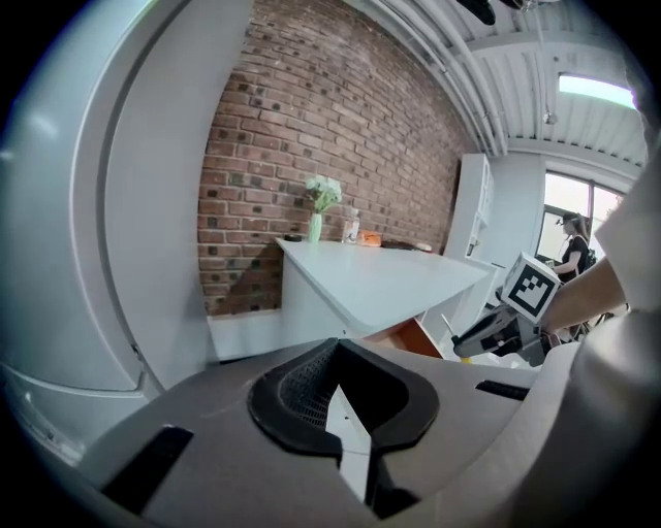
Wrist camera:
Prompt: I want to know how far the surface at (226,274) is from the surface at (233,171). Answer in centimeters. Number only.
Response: 44.2

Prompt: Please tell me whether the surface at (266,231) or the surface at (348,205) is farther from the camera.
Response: surface at (348,205)

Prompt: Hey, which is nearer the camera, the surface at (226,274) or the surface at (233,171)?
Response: surface at (233,171)

